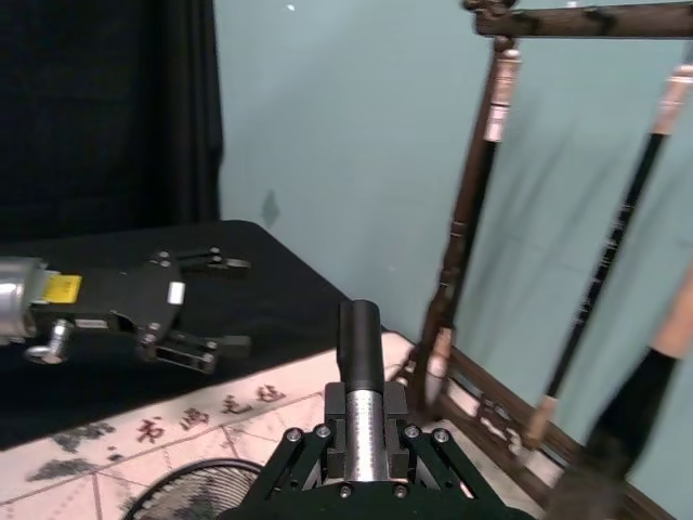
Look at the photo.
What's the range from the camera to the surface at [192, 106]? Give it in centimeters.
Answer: 85.3 cm.
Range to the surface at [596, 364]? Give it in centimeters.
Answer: 34.7 cm.
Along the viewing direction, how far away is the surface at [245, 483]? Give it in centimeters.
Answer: 24.1 cm.
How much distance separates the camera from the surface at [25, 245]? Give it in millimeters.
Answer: 667 mm.
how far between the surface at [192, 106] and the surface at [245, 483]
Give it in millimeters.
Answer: 791 mm.
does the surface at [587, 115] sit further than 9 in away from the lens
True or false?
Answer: True.
